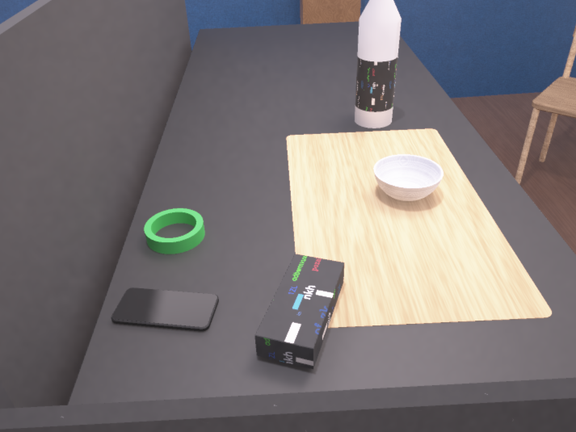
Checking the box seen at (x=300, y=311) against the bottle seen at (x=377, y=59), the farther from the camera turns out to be the bottle.
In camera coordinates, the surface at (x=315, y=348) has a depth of 62.2 cm.
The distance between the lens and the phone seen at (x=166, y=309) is 71.5 cm.
